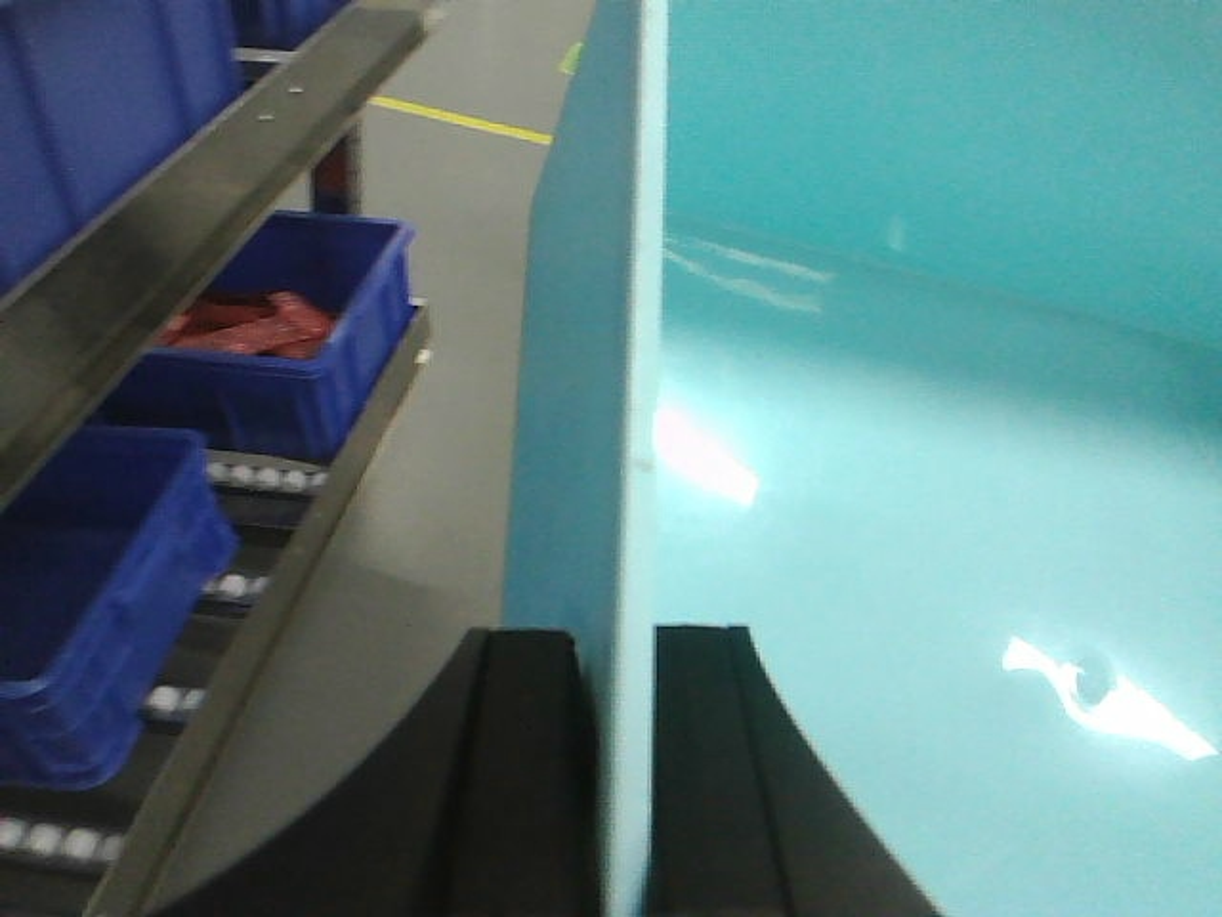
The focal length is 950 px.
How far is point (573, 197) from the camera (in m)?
0.198
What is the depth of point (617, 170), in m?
0.150
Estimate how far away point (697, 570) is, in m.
0.246
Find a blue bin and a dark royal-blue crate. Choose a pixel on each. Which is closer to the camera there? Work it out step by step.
Blue bin: at (86, 533), depth ~ 110.6 cm
Dark royal-blue crate: at (107, 81), depth ~ 59.0 cm
Compare the depths: 59.0 < 110.6
Closer to the camera: dark royal-blue crate
